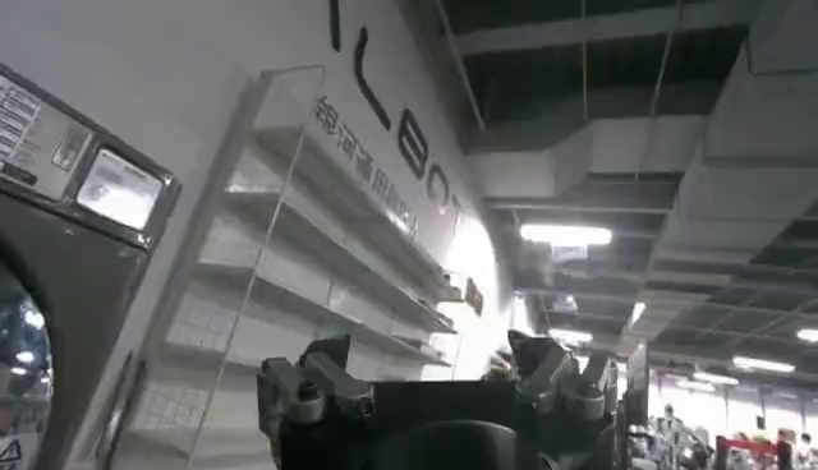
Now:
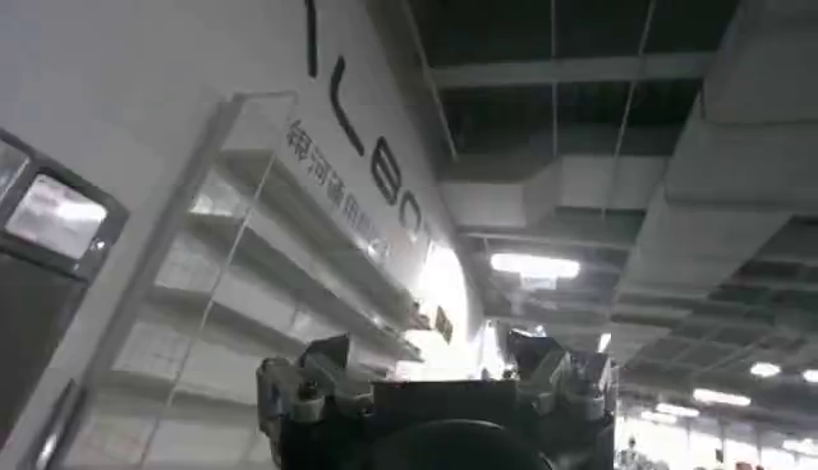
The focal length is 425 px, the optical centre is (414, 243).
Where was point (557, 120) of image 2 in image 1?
[587, 82]
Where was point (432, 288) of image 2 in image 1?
[462, 260]
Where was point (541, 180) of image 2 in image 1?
[571, 146]
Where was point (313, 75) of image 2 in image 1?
[337, 48]
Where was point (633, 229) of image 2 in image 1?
[669, 193]
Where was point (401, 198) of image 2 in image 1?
[429, 171]
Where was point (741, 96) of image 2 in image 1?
[795, 41]
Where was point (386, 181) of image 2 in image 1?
[413, 154]
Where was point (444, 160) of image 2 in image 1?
[470, 130]
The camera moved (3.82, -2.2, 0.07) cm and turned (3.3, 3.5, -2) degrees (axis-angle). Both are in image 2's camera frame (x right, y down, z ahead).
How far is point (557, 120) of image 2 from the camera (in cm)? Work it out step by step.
Match in image 1: (587, 82)
Lens distortion: small
With the camera's turn undone = (587, 82) rotated by (-3.3, -3.5, 2) degrees = (559, 118)
Parallax in x = 559 − 557 = 2 px, too small to triangulate
Estimated depth ≈ 495.3 cm
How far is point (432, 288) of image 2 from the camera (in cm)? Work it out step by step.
Match in image 1: (462, 260)
Lens distortion: small
With the camera's turn undone = (462, 260) rotated by (-3.3, -3.5, 2) degrees = (435, 286)
Parallax in x = 435 − 432 = 3 px, too small to triangulate
Estimated depth ≈ 544.6 cm
